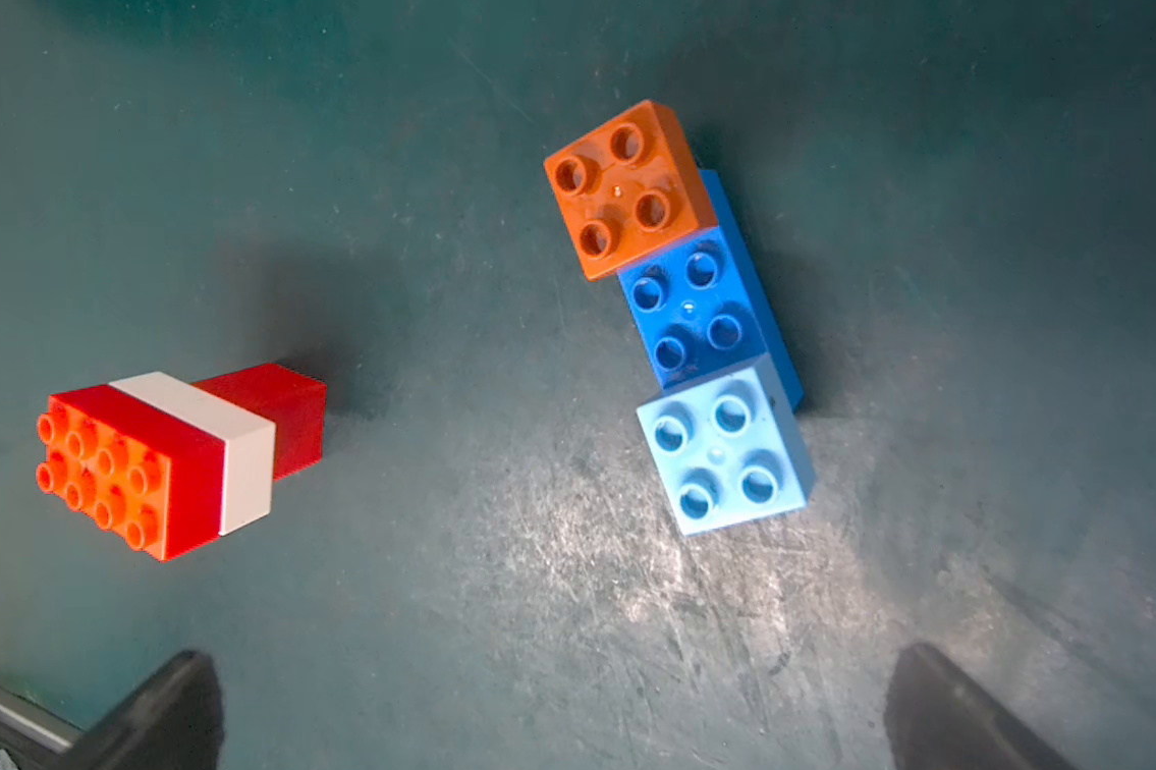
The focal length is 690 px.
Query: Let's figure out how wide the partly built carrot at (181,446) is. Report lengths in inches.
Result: 2.3 inches
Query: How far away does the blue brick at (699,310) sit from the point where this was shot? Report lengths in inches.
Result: 7.2 inches
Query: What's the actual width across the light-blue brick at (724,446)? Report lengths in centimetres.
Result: 3.4 centimetres
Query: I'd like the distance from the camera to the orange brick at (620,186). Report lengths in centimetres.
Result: 17.1 centimetres
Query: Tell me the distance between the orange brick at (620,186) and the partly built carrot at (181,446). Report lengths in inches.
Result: 6.0 inches
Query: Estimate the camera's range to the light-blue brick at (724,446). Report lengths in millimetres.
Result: 164 millimetres
